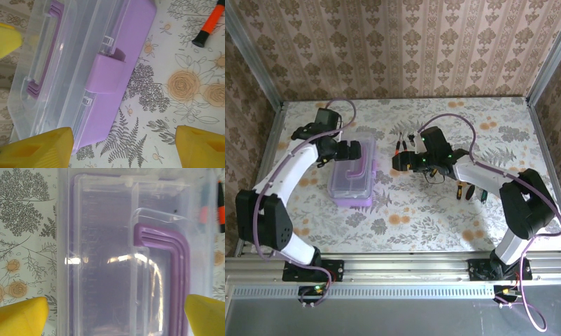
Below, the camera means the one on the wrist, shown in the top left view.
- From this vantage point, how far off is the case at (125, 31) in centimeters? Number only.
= 19.3
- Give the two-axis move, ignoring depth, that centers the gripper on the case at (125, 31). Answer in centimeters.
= right 0.4, up 4.4
